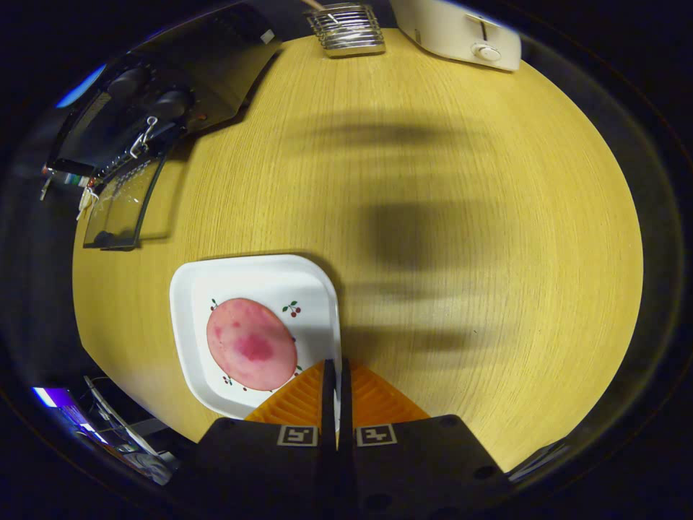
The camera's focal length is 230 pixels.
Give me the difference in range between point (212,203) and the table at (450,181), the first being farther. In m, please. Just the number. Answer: 0.053
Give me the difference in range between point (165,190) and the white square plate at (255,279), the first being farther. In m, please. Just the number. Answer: 0.057
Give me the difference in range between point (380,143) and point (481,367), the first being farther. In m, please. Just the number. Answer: 0.033
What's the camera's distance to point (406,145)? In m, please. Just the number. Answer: 0.144
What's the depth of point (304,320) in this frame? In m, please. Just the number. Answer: 0.148
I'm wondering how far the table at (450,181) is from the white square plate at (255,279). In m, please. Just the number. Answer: 0.156
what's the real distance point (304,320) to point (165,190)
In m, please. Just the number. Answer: 0.261
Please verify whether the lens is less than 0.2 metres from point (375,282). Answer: yes
